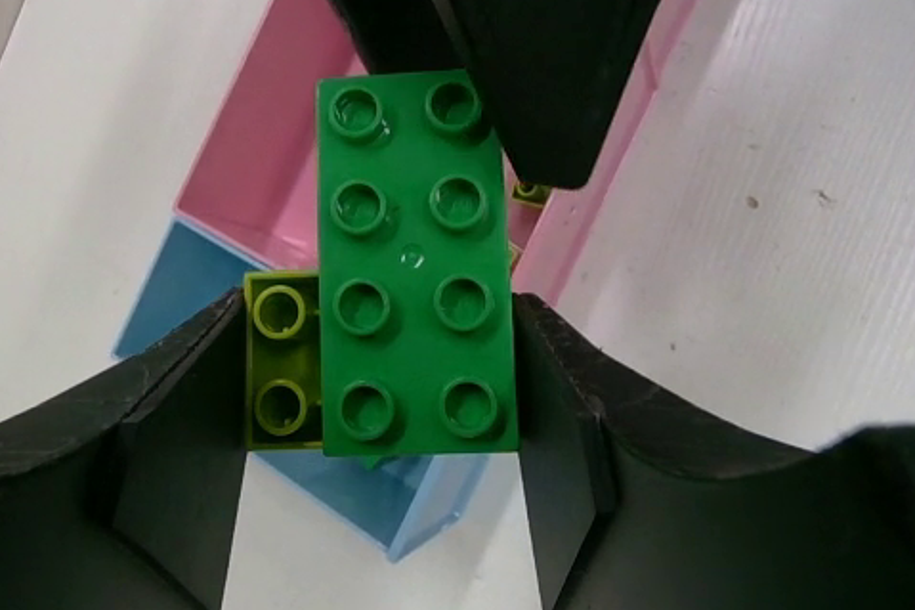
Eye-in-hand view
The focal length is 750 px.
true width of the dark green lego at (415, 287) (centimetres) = 3
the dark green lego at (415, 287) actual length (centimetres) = 6
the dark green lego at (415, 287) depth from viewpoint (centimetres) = 12
